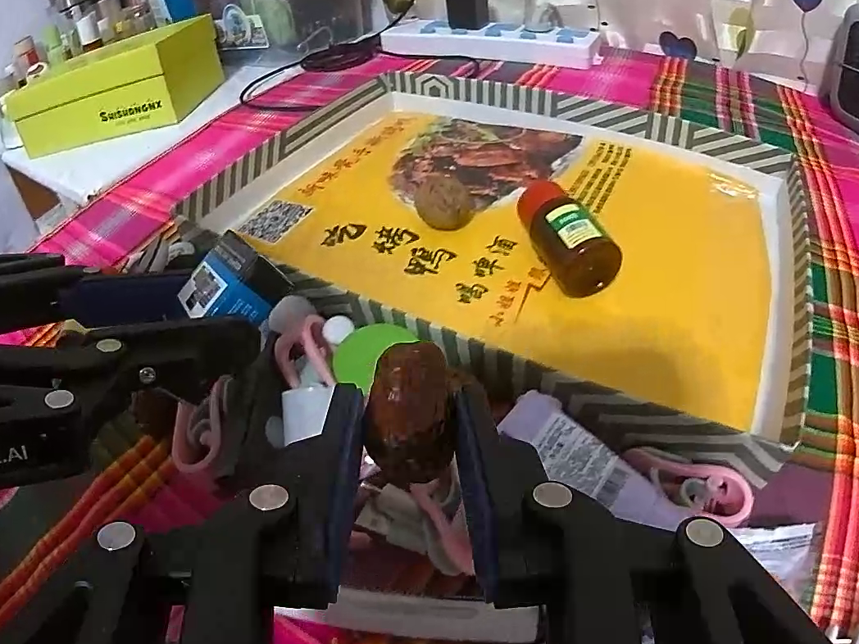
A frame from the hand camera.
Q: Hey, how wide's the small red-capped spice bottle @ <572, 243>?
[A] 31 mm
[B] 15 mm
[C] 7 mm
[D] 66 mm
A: [A] 31 mm
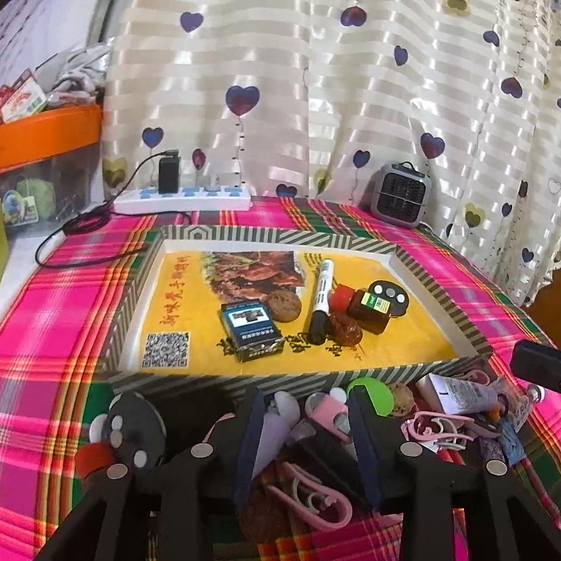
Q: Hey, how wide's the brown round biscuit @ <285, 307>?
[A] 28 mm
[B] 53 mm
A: [A] 28 mm
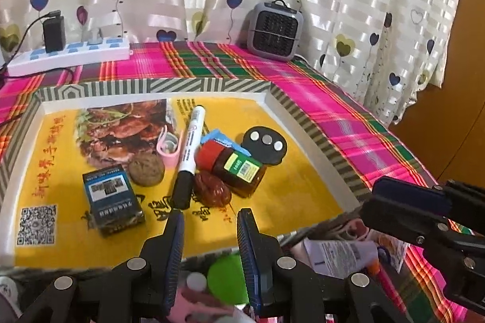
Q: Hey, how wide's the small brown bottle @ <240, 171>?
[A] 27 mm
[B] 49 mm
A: [A] 27 mm
